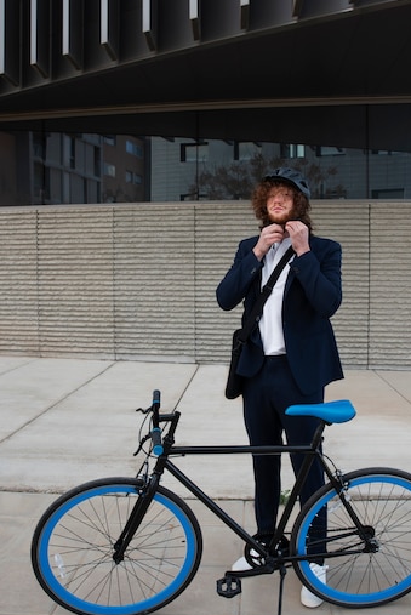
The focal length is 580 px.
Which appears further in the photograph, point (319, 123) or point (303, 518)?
point (319, 123)

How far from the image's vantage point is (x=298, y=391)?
2503 millimetres

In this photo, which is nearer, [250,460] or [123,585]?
[123,585]

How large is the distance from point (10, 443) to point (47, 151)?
20.3 ft

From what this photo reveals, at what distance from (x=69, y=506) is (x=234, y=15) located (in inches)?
243

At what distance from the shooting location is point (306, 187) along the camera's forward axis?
8.34ft

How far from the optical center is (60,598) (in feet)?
7.81

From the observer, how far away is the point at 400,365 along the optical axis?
8.05 m

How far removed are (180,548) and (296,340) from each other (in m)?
1.04

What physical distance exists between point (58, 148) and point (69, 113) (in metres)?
0.62

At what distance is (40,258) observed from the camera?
9024mm

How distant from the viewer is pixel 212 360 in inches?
334

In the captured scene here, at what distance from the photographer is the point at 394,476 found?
92.9 inches

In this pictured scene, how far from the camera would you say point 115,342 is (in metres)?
8.78

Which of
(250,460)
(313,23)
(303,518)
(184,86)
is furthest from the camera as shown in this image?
(184,86)

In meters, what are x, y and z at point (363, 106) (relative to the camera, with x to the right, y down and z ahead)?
(2.40, -3.06, 8.72)

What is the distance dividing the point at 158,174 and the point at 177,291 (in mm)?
1949

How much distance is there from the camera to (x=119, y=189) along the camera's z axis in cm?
916

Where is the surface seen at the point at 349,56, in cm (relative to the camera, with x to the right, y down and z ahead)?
(188, -327, 747)

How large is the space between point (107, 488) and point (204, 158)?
292 inches

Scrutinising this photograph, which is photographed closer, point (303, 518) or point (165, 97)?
point (303, 518)

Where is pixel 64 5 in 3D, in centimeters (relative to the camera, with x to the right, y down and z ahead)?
(-178, -382, 739)

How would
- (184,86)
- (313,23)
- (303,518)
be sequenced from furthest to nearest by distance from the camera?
(184,86), (313,23), (303,518)
